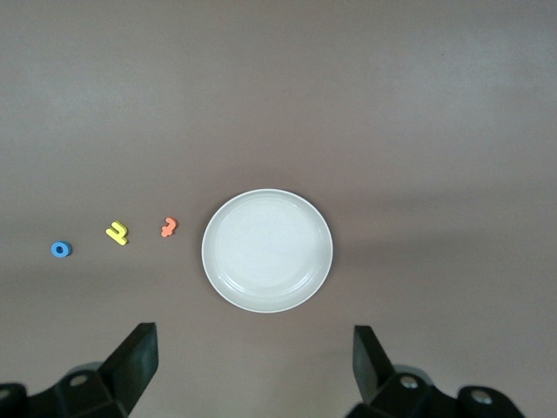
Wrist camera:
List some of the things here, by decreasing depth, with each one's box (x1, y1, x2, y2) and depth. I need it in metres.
1. white plate: [202, 189, 332, 313]; 0.530 m
2. blue ring: [50, 241, 72, 258]; 0.515 m

